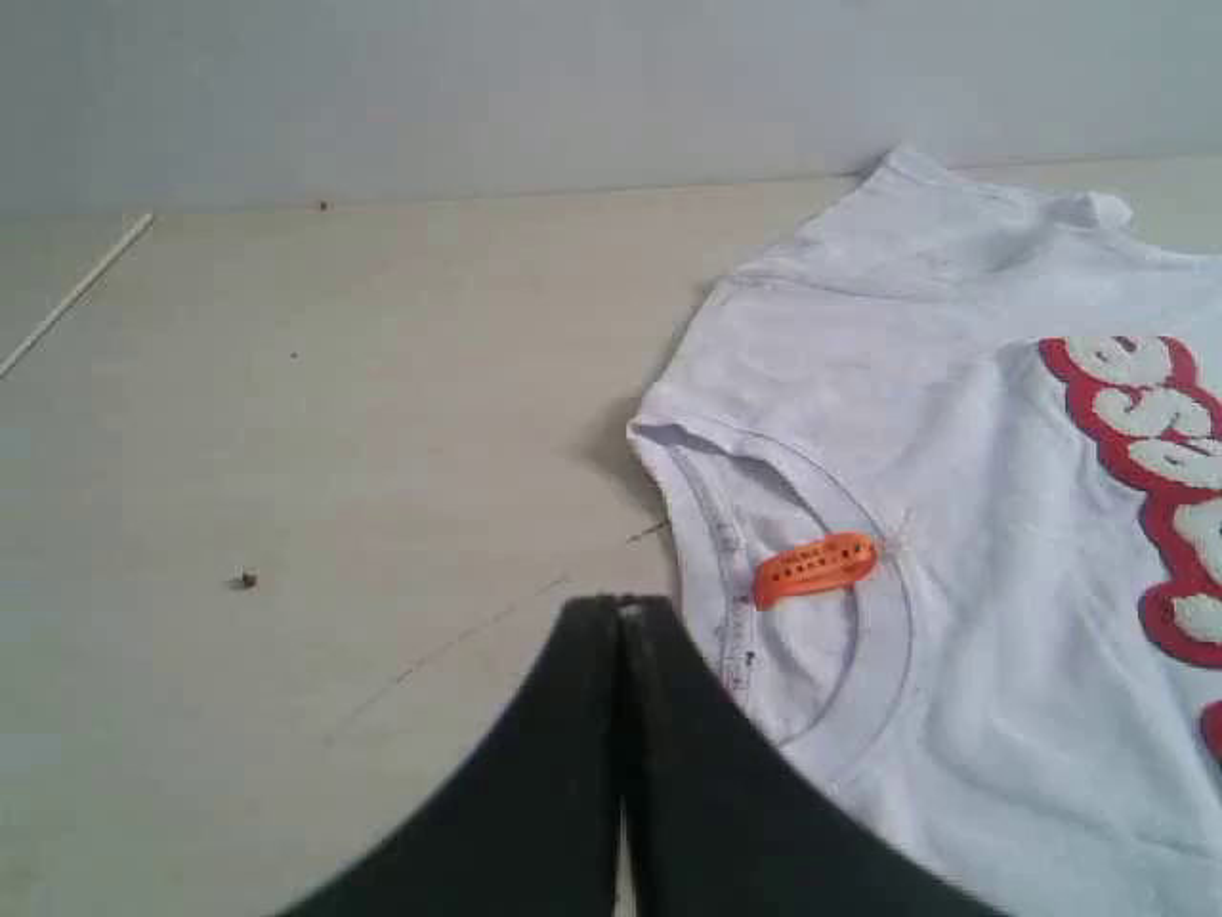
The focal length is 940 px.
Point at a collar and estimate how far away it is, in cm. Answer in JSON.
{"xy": [716, 553], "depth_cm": 37.4}
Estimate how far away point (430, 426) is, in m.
0.460
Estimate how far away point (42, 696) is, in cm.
34.2
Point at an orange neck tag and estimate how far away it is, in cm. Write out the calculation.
Pixel: (818, 568)
Edge pixels: (752, 585), (881, 549)
Span in pixels = √((881 - 752)² + (585 - 549)²) = 134 px
Physical span ≈ 5.2 cm
Distance from the camera = focal length × physical span / span in pixels = 940 × 5.2 / 134 = 36.5 cm
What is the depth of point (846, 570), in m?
0.353
